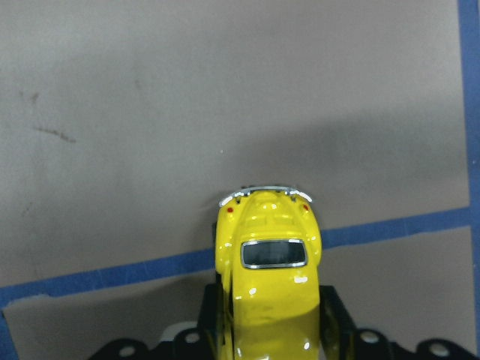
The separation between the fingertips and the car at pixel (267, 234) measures 4.2 centimeters.
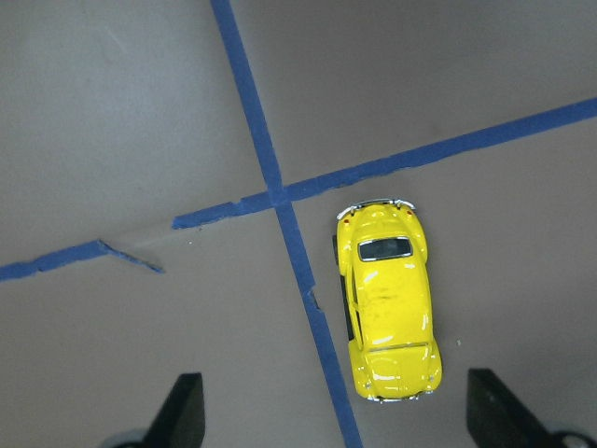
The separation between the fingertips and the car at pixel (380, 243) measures 7.7 centimeters.
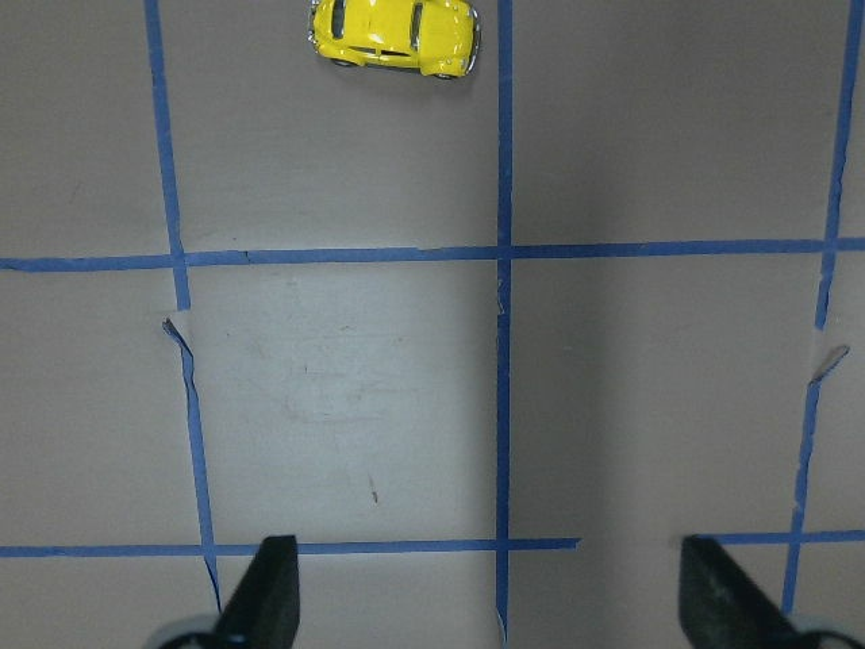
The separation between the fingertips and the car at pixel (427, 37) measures 35.4 centimeters.
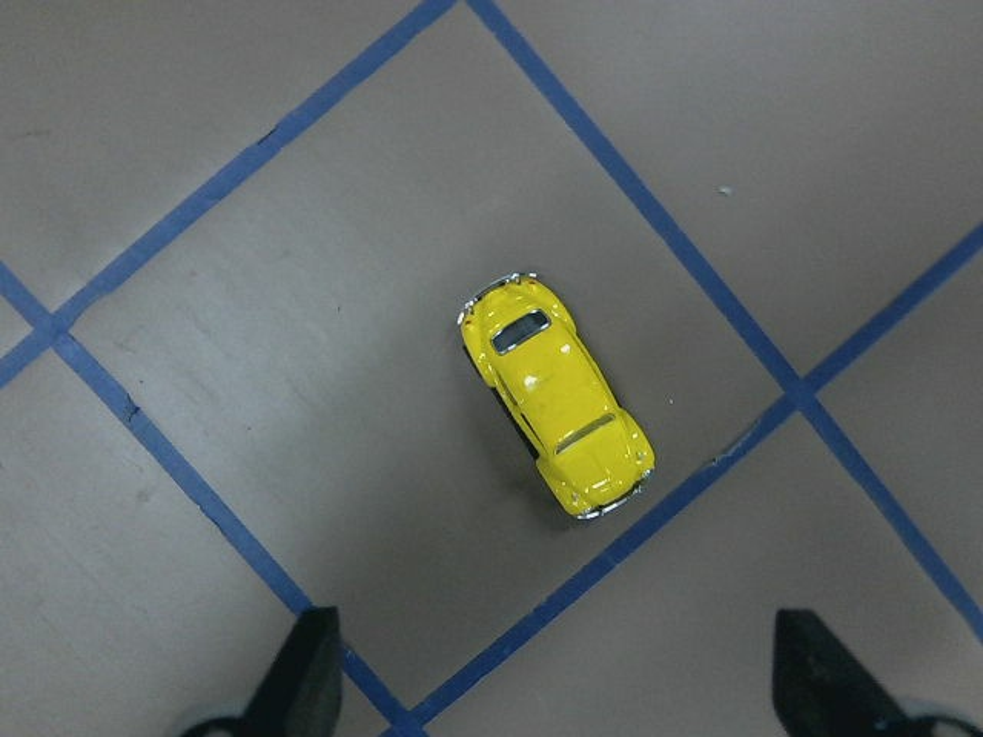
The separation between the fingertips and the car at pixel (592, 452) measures 14.5 centimeters.
